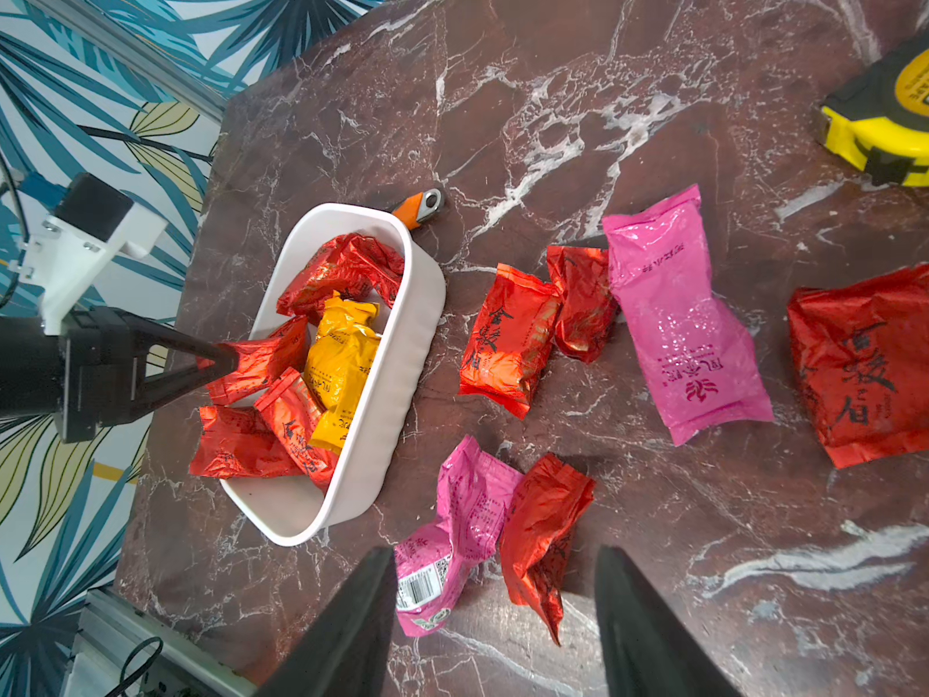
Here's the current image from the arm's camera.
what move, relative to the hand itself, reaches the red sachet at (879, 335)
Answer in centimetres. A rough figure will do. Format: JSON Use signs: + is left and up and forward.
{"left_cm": -17, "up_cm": 1, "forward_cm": 10}
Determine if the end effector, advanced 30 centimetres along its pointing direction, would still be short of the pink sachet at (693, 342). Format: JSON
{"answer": false}
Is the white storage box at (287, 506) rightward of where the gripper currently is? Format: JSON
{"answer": false}
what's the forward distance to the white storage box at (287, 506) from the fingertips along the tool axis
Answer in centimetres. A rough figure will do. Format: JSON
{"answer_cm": 17}
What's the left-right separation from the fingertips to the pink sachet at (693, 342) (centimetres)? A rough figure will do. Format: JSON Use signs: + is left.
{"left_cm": -10}
